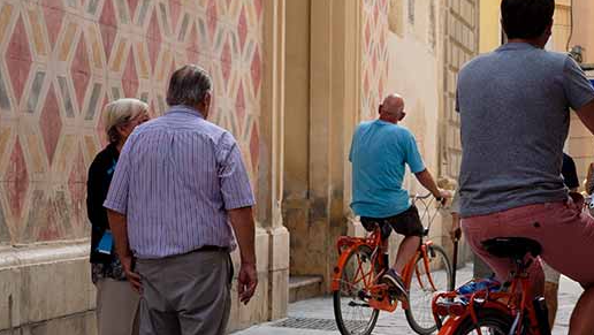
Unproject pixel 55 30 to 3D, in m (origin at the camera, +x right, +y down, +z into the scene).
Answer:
(-1.38, -0.79, 10.11)

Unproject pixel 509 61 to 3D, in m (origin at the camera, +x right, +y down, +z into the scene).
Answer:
(0.78, -0.39, 6.34)

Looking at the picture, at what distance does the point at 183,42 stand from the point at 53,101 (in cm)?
264

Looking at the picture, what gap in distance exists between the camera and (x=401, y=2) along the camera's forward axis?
22.6 metres

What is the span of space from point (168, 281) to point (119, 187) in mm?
499

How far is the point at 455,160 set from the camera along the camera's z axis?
2886 centimetres

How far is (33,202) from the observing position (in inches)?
390

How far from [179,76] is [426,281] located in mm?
6502

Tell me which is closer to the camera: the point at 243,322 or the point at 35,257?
the point at 35,257

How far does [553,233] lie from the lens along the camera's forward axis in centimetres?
619

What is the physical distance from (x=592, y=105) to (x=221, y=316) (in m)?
2.24

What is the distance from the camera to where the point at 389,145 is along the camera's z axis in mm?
13461

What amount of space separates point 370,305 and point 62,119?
12.2ft

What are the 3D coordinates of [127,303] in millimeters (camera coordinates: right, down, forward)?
(-809, 649, 8373)

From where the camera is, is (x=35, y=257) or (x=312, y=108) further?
(x=312, y=108)

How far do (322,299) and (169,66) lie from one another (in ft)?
18.9

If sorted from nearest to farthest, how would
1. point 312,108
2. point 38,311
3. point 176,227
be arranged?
point 176,227 → point 38,311 → point 312,108

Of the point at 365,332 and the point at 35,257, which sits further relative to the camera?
the point at 365,332

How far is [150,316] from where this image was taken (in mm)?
7853

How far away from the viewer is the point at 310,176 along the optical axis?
18.5 m

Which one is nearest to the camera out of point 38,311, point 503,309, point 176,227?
point 503,309

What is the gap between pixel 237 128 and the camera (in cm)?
1423

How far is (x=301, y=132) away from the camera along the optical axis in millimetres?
18592
